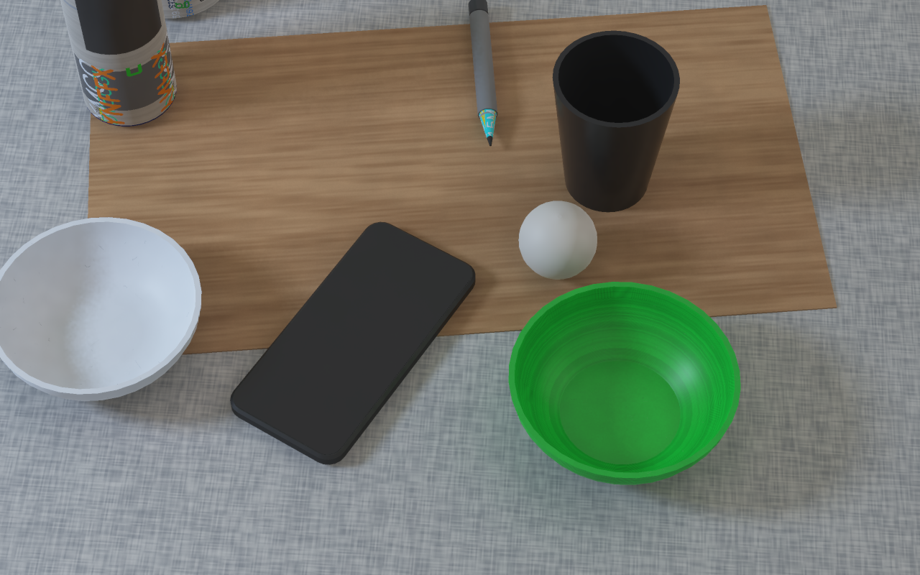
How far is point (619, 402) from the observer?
1024 mm

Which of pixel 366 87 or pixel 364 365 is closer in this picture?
pixel 364 365

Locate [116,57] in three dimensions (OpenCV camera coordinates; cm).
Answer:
(-18.5, -12.5, 108.0)

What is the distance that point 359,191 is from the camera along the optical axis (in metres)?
1.106

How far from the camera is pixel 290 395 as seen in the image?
40.18 inches

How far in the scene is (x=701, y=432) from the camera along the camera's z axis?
1.003m

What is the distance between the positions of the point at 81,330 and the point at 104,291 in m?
0.027

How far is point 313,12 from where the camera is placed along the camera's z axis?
1.184 m

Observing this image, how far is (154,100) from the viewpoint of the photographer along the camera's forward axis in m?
1.119

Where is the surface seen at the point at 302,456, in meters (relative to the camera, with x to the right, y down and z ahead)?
(-0.079, 0.086, 1.011)

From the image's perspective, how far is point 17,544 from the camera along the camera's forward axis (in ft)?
3.224

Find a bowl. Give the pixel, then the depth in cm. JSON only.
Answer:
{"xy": [97, 308], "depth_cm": 105.7}

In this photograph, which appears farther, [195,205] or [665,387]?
[195,205]

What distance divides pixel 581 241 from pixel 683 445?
0.121m

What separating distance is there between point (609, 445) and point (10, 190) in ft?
1.197

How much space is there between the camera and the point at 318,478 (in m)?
1.004

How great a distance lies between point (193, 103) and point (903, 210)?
1.325 feet

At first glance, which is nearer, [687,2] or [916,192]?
[916,192]
